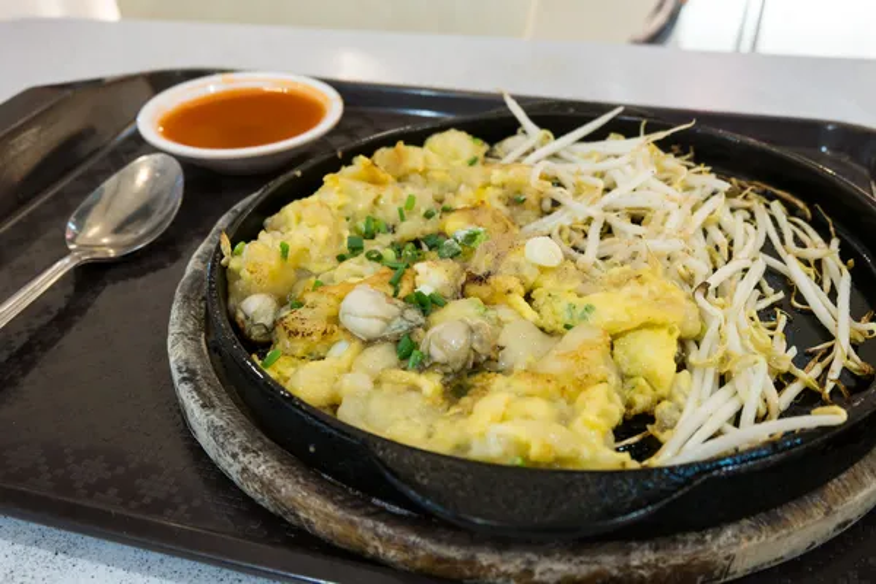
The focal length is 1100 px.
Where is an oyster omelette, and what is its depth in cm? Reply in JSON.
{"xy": [533, 300], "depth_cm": 35.8}
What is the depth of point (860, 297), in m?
0.368
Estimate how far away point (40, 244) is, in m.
0.427
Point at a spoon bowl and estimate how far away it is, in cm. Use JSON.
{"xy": [127, 209], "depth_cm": 43.0}
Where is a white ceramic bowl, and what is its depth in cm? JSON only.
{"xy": [238, 154], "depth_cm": 44.3}
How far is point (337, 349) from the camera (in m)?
0.341
